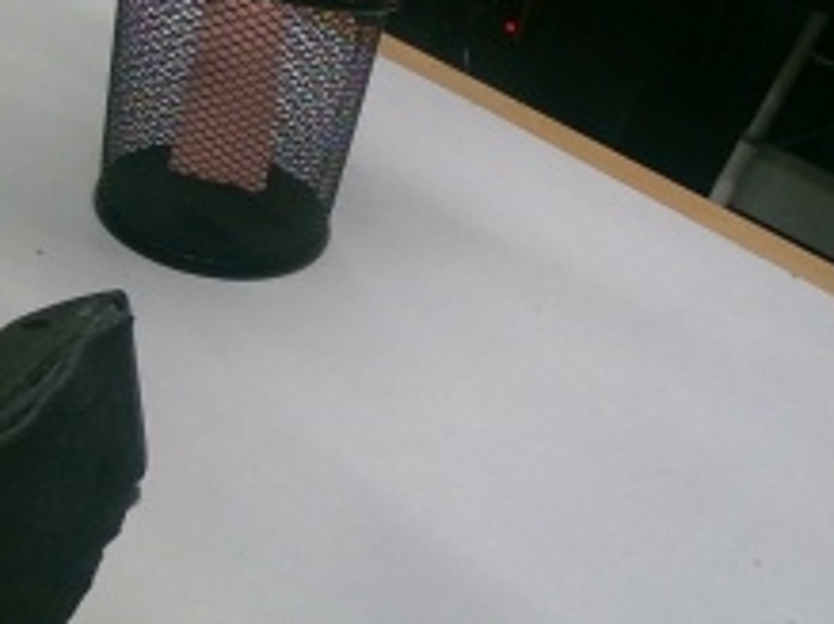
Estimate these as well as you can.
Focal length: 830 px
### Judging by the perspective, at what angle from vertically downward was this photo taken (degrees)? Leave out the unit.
56

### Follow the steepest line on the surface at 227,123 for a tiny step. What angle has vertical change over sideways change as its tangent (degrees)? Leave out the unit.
88

